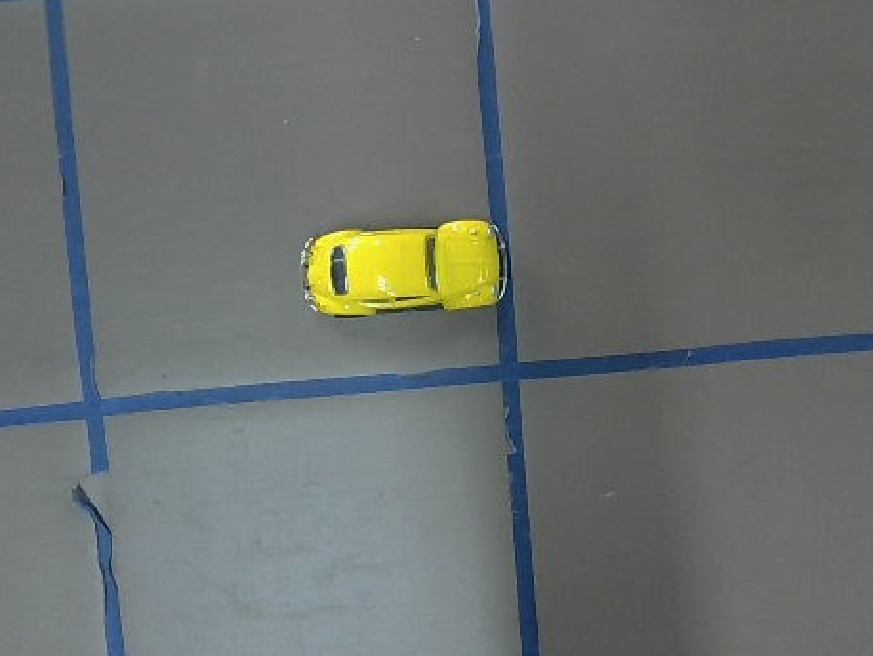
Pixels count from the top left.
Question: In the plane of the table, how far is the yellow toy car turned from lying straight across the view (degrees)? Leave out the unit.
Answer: 4

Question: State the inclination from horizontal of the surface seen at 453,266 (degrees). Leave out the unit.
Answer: 9

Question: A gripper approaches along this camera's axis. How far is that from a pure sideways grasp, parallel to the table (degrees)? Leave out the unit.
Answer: 90

